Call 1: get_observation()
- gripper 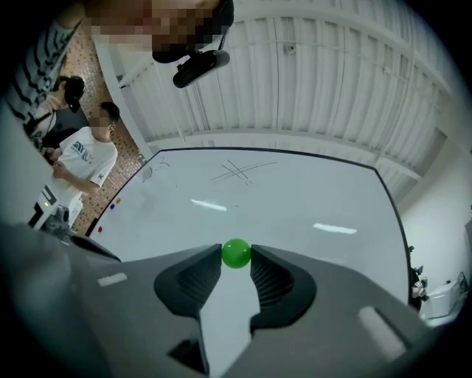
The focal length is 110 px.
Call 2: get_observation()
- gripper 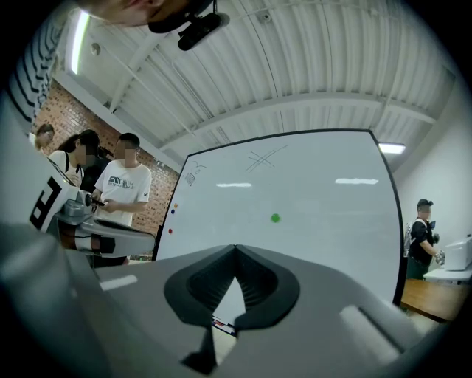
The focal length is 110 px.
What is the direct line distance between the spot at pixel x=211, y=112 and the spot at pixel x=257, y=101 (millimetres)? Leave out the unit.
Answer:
750
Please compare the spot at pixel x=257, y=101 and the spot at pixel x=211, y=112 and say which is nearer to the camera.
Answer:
spot at pixel x=257, y=101
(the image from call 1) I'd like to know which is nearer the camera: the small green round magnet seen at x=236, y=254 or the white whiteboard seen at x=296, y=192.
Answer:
small green round magnet
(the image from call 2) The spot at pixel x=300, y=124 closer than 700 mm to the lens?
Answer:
nope
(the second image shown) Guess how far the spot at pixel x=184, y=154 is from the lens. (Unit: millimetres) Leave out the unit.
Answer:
2494
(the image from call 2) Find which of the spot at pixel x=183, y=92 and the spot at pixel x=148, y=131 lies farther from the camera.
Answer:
spot at pixel x=148, y=131
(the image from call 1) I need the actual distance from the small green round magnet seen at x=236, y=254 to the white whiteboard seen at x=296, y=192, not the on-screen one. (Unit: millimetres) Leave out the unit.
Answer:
252
